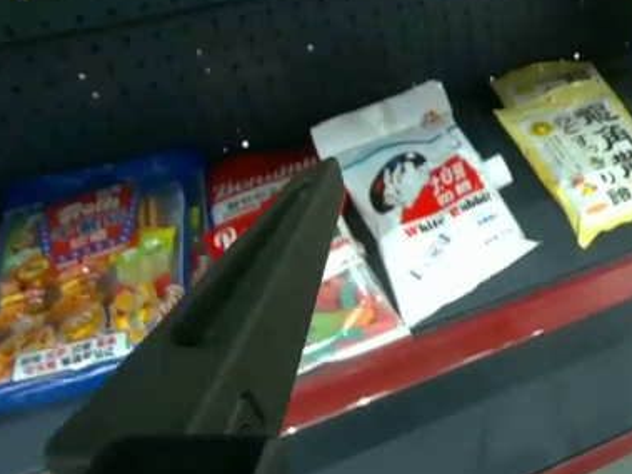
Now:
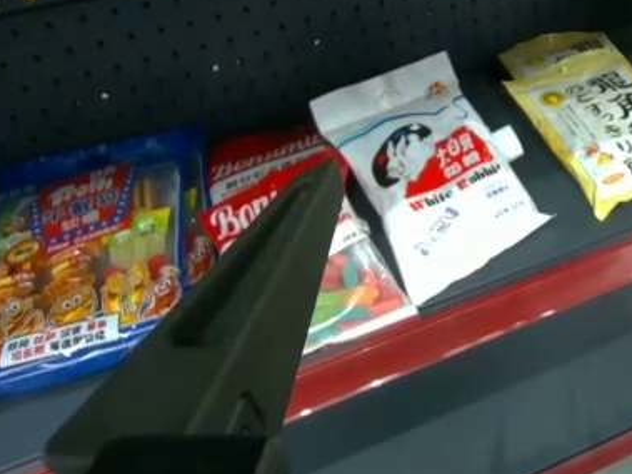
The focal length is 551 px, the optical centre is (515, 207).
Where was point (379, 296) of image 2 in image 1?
[374, 317]
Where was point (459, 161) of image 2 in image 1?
[452, 189]
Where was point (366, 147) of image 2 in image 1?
[364, 173]
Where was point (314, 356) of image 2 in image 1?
[311, 374]
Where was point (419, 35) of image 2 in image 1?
[415, 64]
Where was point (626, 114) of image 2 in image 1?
[609, 146]
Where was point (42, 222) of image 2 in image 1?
[51, 240]
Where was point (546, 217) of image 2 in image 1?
[532, 244]
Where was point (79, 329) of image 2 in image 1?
[89, 345]
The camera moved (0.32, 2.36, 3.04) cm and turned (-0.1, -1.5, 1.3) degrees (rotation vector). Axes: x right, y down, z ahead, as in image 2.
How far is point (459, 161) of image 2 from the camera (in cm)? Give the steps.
In image 1: (452, 189)
Lens distortion: small
With the camera's turn undone = (452, 189) rotated by (0.1, 1.5, -1.3) degrees = (466, 189)
Parallax in y = 189 - 161 = 28 px
Pixels from centre = 189 - 207 = -18 px
Depth = (focal length * move down - pixels from centre * move ahead) / parallax = (551 * 2.36 - (-18) * 3.04) / 28 = (1300.36 - (-54.72)) / 28 = 1355.08 / 28 = 48.4 cm
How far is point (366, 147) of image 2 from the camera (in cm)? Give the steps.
In image 1: (364, 173)
Lens distortion: small
With the camera's turn undone = (364, 173) rotated by (0.1, 1.5, -1.3) degrees = (379, 176)
Parallax in y = 176 - 147 = 29 px
Pixels from centre = 176 - 207 = -31 px
Depth = (focal length * move down - pixels from centre * move ahead) / parallax = (551 * 2.36 - (-31) * 3.04) / 29 = (1300.36 - (-94.24)) / 29 = 1394.6 / 29 = 48.1 cm
